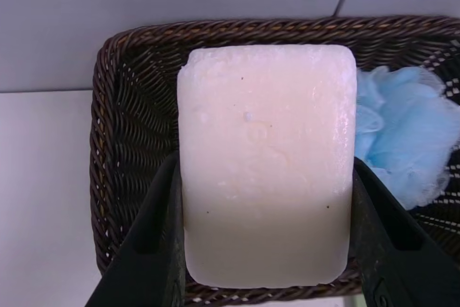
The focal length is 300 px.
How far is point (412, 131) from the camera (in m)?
0.201
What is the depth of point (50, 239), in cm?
30.4
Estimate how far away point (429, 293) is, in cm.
7.0
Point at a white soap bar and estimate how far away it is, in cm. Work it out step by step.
Location: (267, 95)
Opposite edges: (266, 45), (266, 287)
Apparent size = 287 - 45 = 242 px
Physical size ≈ 8.9 cm
Depth = focal length × physical size / apparent size = 300 × 8.9 / 242 = 11.0 cm
